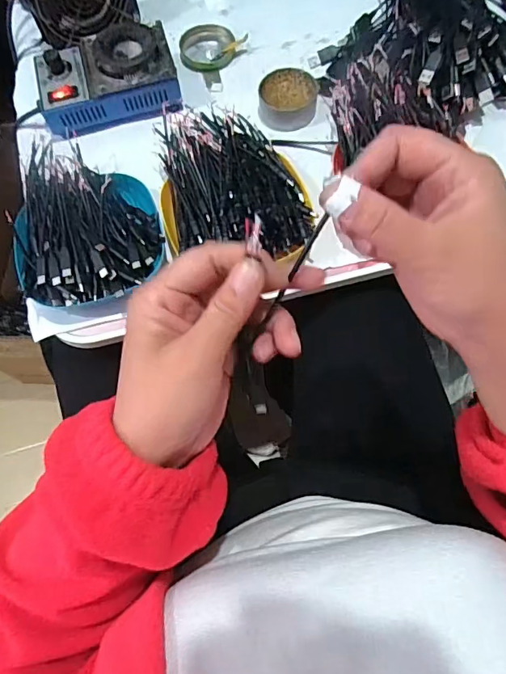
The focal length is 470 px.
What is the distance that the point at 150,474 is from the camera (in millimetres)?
231

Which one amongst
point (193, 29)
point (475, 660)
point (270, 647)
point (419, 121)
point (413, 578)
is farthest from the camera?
point (193, 29)

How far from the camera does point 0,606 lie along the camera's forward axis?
0.253 m

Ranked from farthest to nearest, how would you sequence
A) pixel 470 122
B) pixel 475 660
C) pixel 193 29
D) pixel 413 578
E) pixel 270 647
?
pixel 193 29, pixel 470 122, pixel 413 578, pixel 270 647, pixel 475 660

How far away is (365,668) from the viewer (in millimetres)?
208

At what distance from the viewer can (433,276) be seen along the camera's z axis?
0.219m

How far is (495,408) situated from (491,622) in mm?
115

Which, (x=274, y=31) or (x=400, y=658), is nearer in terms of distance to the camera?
(x=400, y=658)

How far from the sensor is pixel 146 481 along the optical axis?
9.07 inches

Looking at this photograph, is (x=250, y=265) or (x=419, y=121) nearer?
(x=250, y=265)

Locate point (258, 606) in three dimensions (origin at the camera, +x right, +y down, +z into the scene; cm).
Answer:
(0.3, 13.9, 24.2)

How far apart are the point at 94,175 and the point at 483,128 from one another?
0.411 metres

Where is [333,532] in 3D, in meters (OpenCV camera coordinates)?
(0.054, 0.132, 0.316)

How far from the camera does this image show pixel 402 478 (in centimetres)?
42.6

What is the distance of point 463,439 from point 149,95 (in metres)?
0.460

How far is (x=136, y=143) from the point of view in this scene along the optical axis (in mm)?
519

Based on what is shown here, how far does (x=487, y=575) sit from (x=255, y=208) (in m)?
0.319

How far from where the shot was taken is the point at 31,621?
0.247 meters

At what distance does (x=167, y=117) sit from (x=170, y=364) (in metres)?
0.336

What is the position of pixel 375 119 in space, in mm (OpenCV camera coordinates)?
(118, -210, 452)

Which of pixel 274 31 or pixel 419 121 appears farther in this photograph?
pixel 274 31

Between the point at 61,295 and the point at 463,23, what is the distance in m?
0.482

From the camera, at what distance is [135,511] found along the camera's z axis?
22.7cm
